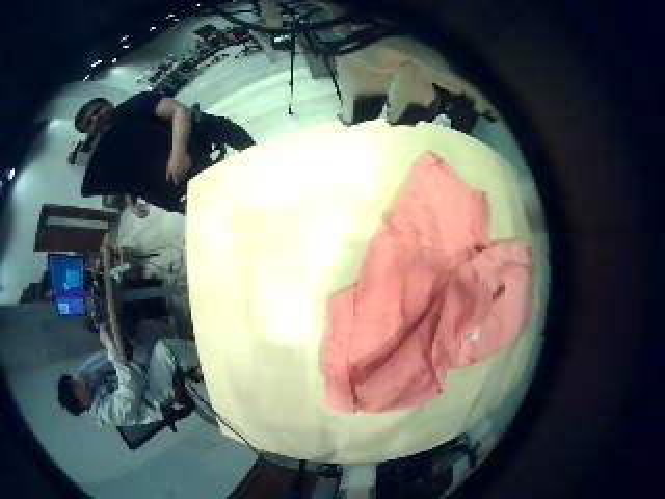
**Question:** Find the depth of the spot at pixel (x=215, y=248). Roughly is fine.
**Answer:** 31 centimeters

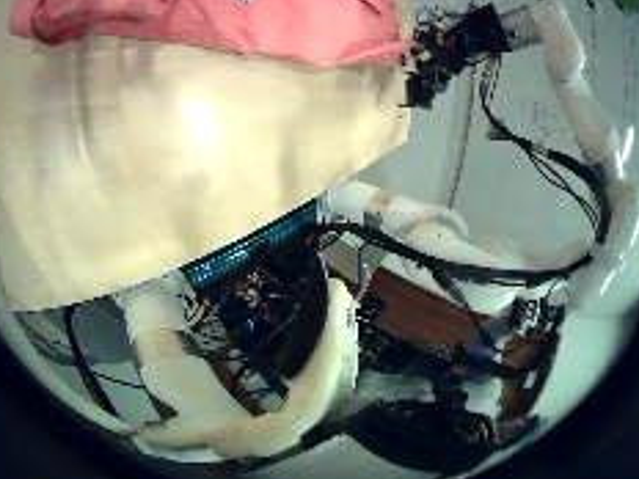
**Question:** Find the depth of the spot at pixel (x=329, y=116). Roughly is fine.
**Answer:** 33 centimeters

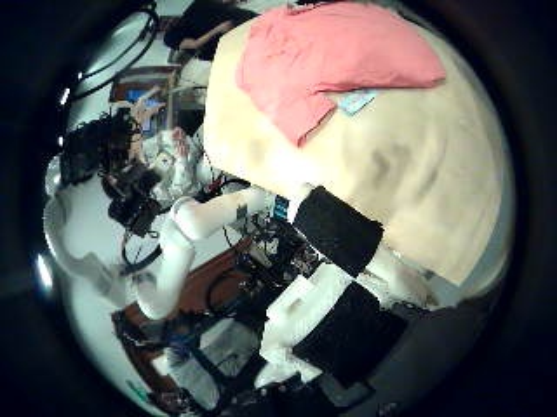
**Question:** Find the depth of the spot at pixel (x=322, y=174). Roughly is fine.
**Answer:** 32 centimeters

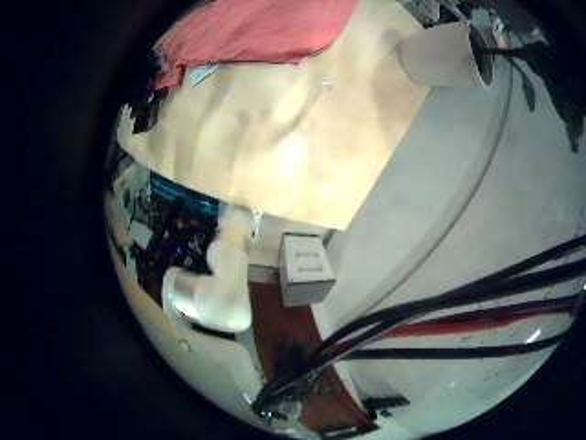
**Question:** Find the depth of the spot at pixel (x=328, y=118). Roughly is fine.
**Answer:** 29 centimeters

